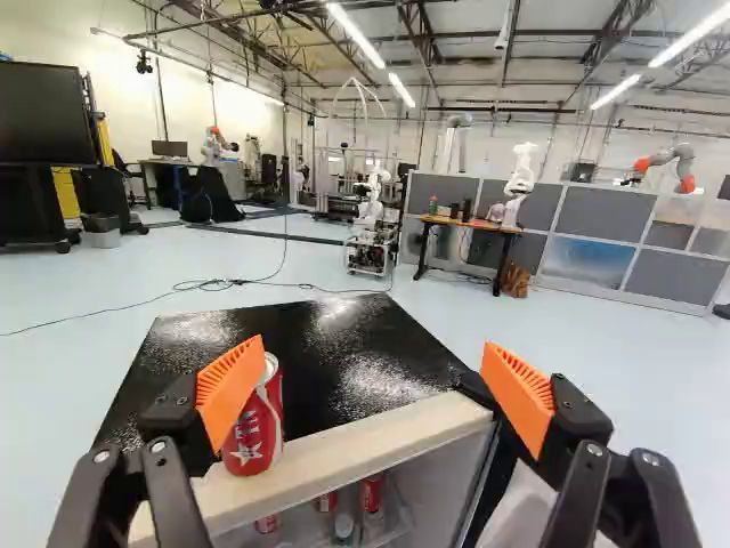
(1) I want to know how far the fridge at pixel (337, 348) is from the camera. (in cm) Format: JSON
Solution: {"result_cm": 46.7}
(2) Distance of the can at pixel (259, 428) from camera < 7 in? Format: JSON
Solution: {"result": false}
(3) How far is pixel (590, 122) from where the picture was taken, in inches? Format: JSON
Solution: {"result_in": 248.6}
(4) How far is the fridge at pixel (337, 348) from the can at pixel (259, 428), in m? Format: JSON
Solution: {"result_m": 0.220}
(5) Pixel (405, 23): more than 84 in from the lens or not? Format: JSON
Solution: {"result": true}
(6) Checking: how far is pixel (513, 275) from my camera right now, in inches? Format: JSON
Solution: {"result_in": 121.0}
